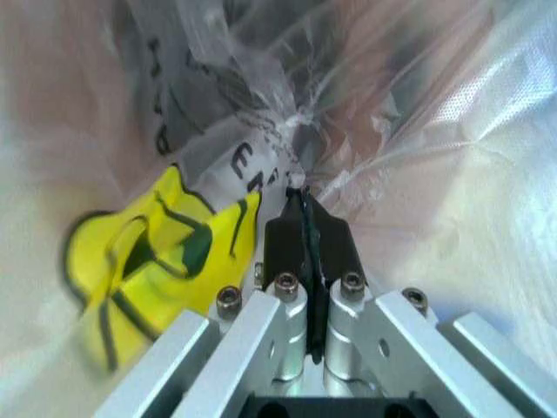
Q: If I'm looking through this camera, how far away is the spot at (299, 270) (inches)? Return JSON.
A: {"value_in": 3}
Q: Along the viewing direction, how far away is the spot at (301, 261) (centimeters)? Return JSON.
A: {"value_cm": 8}
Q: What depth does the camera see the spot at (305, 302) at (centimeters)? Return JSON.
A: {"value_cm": 7}
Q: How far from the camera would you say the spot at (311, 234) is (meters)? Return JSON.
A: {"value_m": 0.08}
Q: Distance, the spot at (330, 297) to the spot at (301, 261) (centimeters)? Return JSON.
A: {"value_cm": 1}
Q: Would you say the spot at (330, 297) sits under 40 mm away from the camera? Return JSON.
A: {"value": false}
